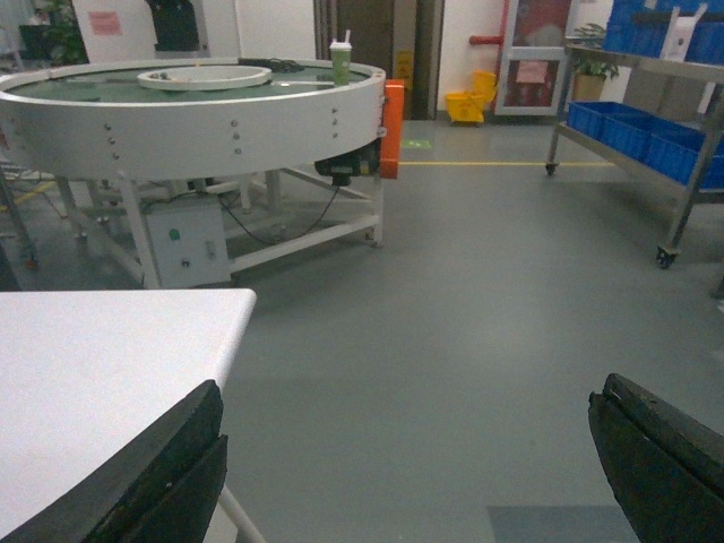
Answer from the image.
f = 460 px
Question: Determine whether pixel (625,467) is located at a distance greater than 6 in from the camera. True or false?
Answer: false

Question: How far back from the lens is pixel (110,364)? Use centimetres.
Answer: 49.5 cm

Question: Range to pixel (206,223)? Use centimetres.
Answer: 167.0 cm

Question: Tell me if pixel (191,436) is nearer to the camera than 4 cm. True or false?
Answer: false

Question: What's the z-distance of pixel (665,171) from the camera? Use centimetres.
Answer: 229.9 cm

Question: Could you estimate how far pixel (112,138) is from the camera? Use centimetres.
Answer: 143.2 cm

